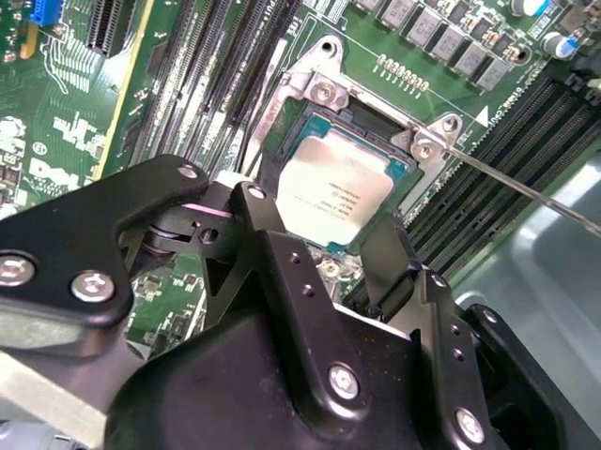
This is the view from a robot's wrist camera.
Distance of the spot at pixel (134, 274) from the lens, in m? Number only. 0.094
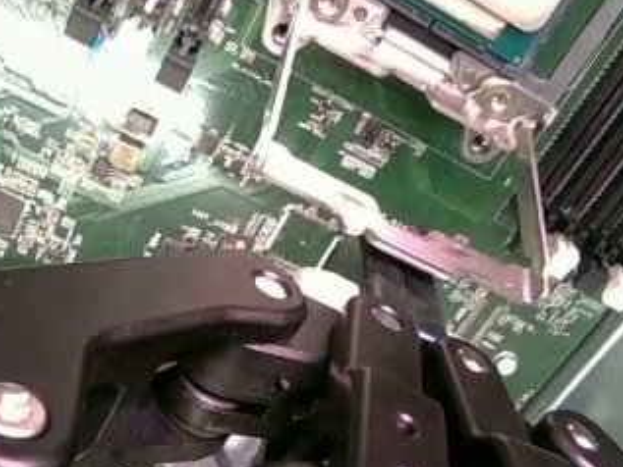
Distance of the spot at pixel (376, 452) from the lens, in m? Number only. 0.083
